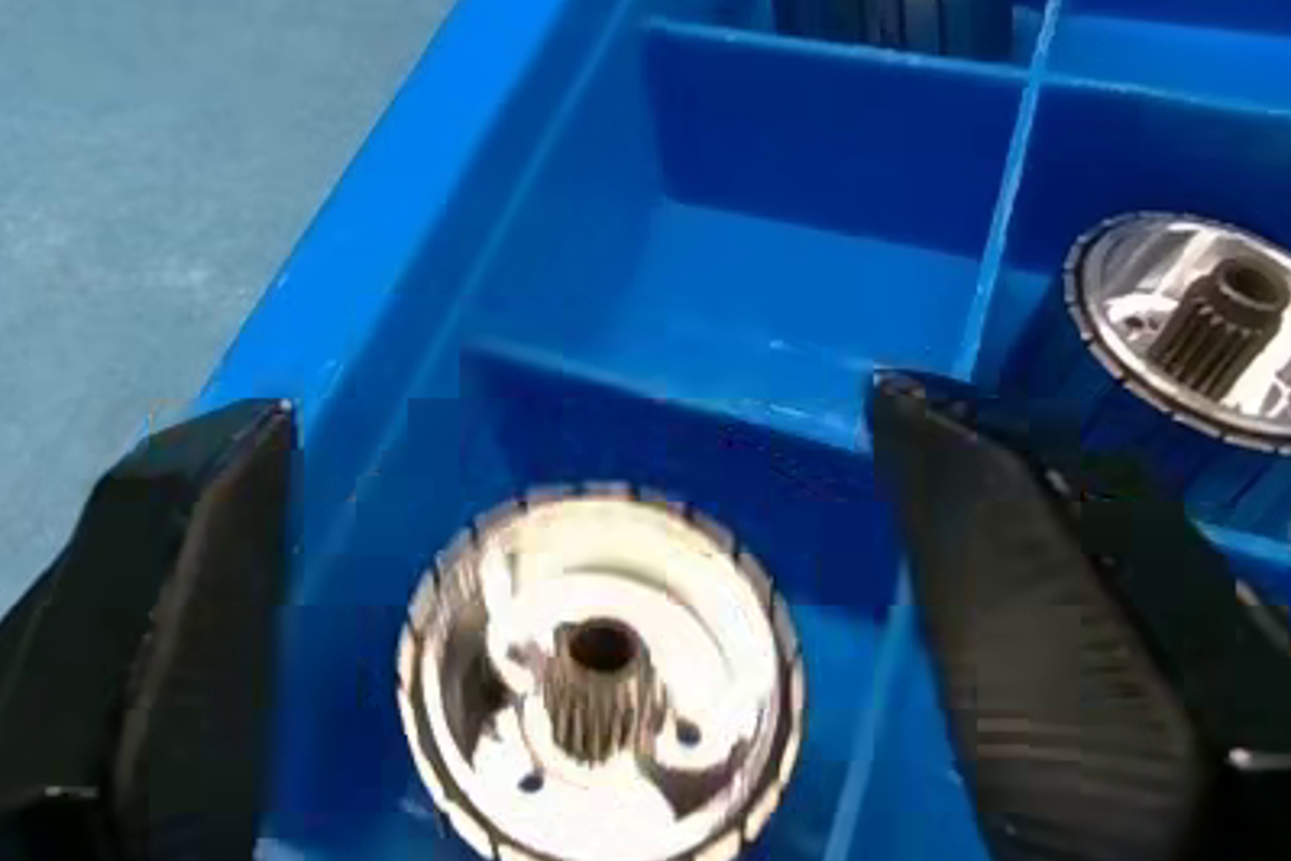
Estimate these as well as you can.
From the image, the width of the metal roller seen at 600,671 is estimated at 42mm.
The camera is separated from the metal roller seen at 600,671 by 132mm.
